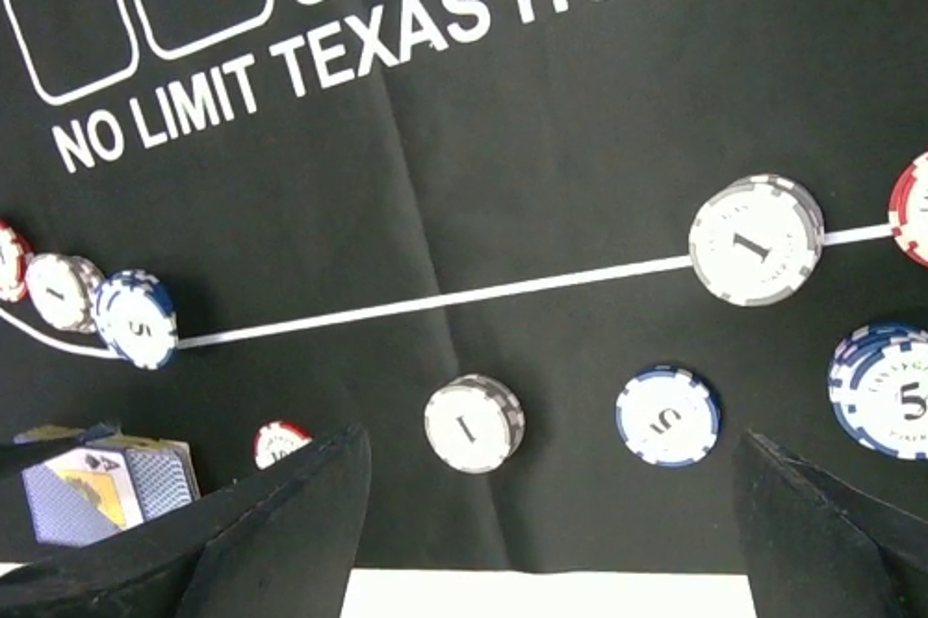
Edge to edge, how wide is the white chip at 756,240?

1.6 inches.

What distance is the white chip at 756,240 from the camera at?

9.2 inches.

